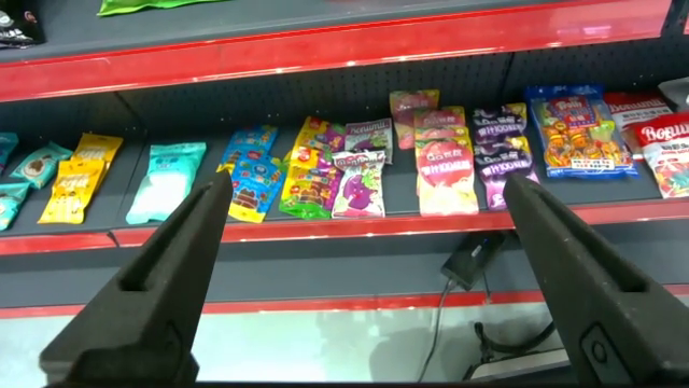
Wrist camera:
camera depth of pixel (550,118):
70.7 cm
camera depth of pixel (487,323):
99.0 cm
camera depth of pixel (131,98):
79.9 cm
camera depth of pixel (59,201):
76.2 cm
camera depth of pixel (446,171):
68.4 cm
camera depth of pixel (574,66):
71.9 cm
